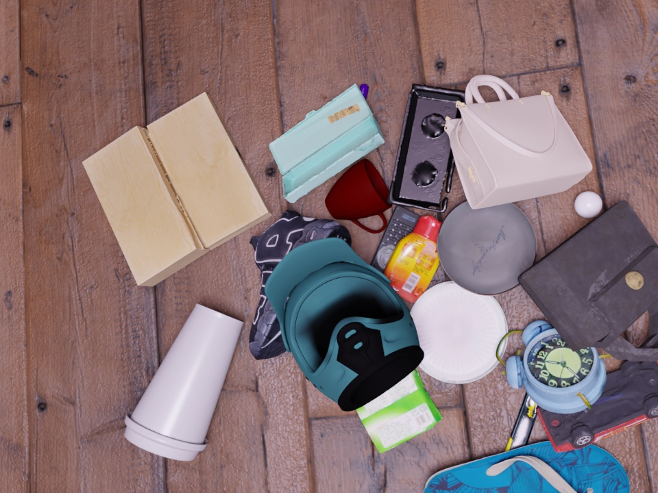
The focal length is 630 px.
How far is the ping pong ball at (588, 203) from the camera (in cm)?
94.5
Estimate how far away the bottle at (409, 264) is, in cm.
97.5
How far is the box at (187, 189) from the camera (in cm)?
107.1
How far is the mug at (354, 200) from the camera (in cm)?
99.4
